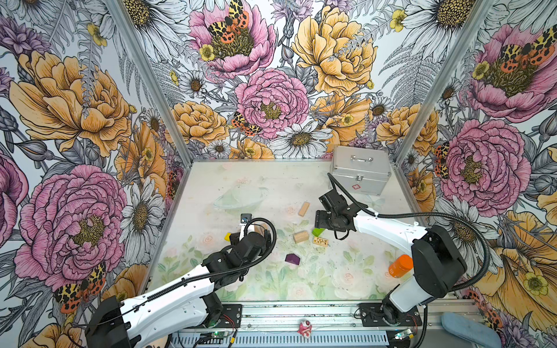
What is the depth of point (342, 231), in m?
0.813
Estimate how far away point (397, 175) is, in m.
1.197
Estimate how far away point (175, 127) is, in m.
1.085
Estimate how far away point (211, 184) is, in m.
1.137
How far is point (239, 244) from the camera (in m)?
0.595
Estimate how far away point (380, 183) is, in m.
1.021
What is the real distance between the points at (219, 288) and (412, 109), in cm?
109.8
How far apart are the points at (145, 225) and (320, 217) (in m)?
0.704
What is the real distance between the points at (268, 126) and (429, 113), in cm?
75.6
